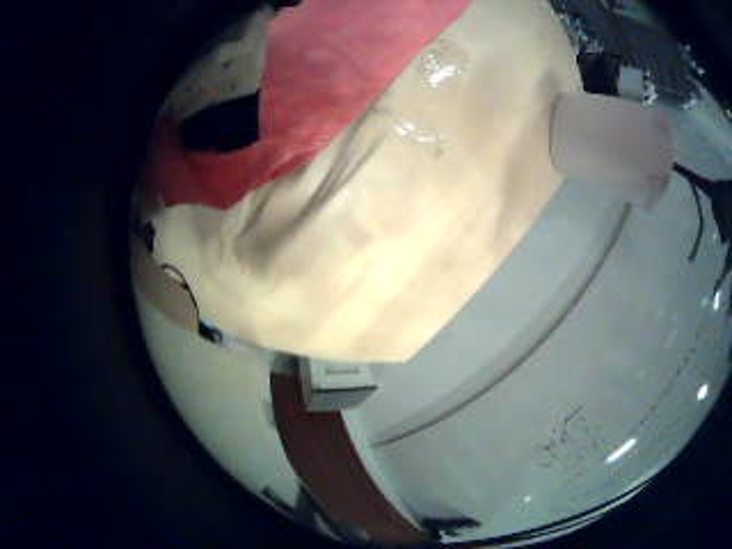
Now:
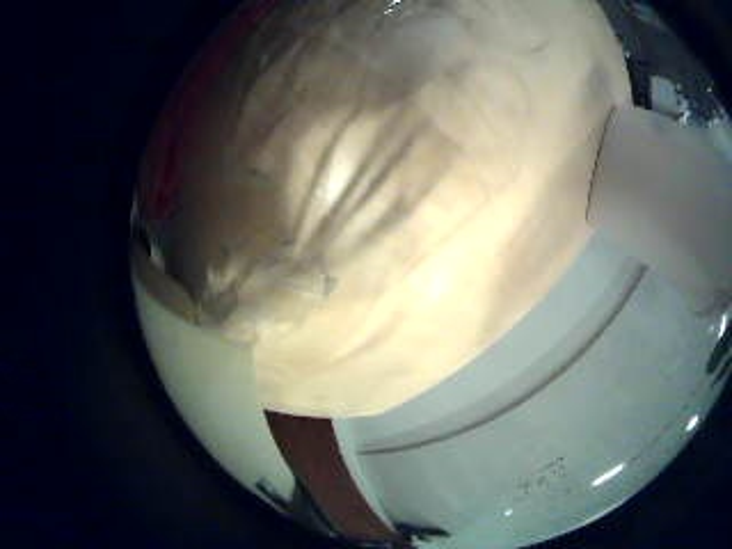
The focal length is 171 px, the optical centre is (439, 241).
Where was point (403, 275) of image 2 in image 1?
[465, 157]
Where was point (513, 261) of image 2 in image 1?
[510, 172]
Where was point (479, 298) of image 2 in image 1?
[494, 192]
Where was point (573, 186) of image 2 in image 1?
[536, 136]
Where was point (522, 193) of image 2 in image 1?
[509, 132]
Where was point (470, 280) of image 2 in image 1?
[490, 174]
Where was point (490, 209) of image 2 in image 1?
[497, 135]
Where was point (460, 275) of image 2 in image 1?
[486, 168]
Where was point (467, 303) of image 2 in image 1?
[489, 193]
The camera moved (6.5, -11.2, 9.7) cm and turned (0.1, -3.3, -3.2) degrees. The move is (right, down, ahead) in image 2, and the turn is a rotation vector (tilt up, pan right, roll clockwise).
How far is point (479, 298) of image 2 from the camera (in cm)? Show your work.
Same point in image 1: (494, 192)
Lens distortion: small
With the camera's turn undone = (494, 192) rotated by (-0.1, 3.3, 3.2) degrees = (508, 195)
Disparity in y = 195 − 298 = -103 px
Pixels from centre = 195 − 241 = -46 px
Depth = (focal length × move down − pixels from centre × move ahead) / disparity = (171 × (-11.2) − (-46) × 9.7) / (-103) = (-1915.2 − (-446.2)) / (-103) = -1469 / (-103) = 14.3 cm
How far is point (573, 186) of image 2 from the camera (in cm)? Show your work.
Same point in image 1: (536, 136)
Lens distortion: too large to triangulate
Depth by eye ≈ 11.8 cm
